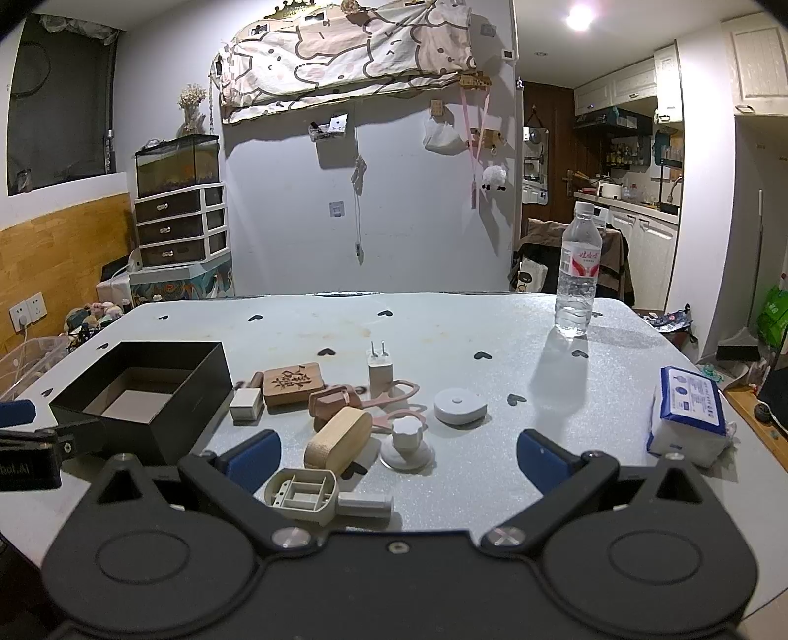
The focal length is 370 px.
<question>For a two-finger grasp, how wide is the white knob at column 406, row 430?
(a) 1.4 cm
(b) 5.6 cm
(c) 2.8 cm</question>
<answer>c</answer>
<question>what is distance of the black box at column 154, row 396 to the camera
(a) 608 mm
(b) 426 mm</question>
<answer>b</answer>
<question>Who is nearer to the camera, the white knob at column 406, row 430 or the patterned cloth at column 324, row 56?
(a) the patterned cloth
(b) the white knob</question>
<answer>b</answer>
